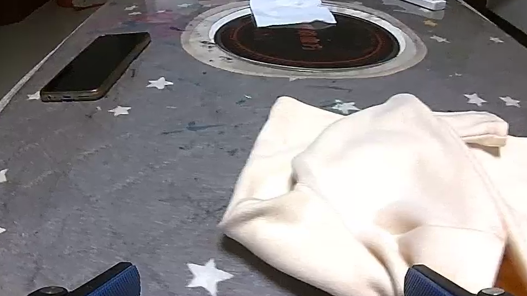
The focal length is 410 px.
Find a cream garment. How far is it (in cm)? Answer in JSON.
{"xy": [424, 199], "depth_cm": 19.6}
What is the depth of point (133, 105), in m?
0.360
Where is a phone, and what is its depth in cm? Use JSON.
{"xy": [96, 66], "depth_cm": 41.1}
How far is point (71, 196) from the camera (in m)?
0.259
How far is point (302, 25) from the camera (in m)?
0.547
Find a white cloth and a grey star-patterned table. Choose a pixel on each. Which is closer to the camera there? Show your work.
White cloth: at (286, 5), depth ~ 59.6 cm
Grey star-patterned table: at (93, 177), depth ~ 27.7 cm
Comparison: 27.7 < 59.6
Closer to the camera: grey star-patterned table
